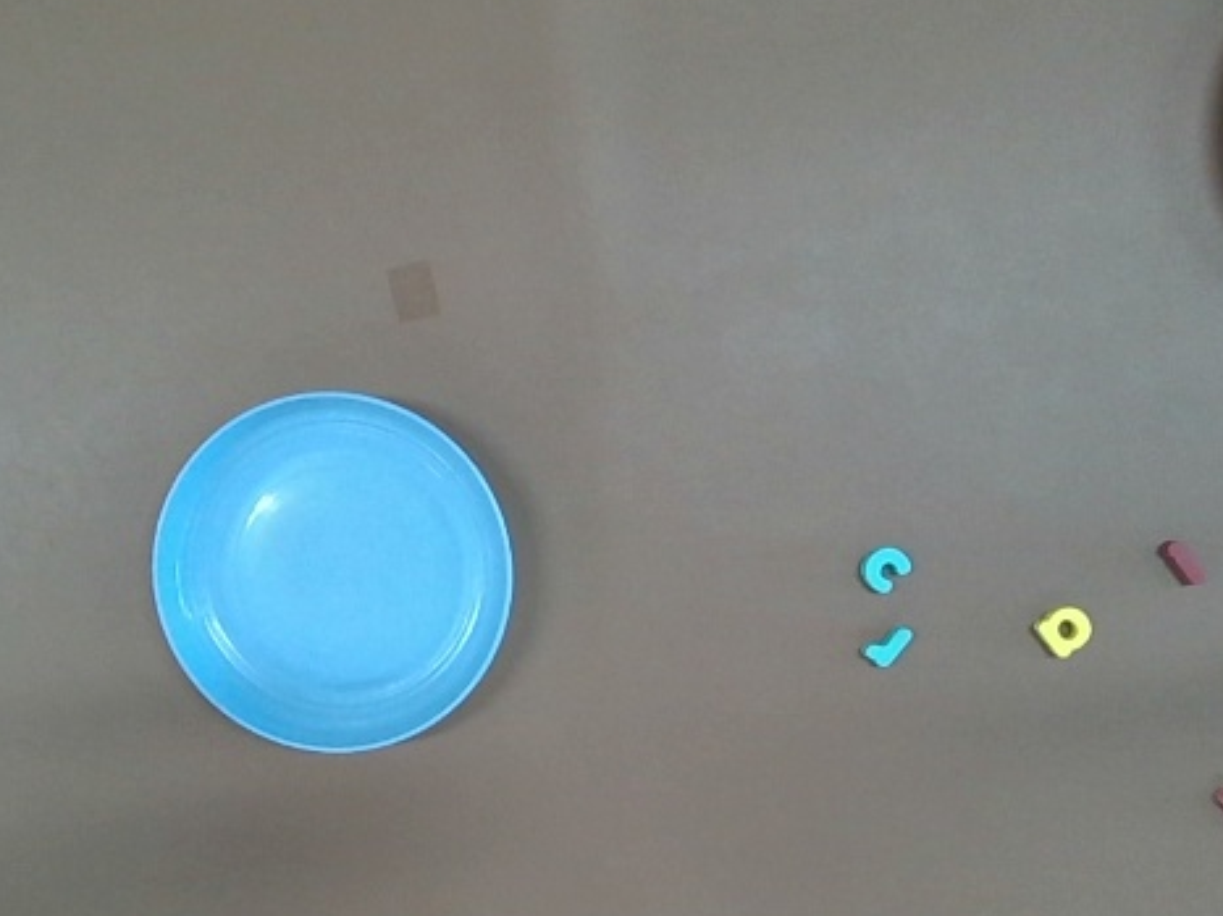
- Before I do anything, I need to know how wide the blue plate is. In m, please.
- 0.197 m
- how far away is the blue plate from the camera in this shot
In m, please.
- 0.573 m
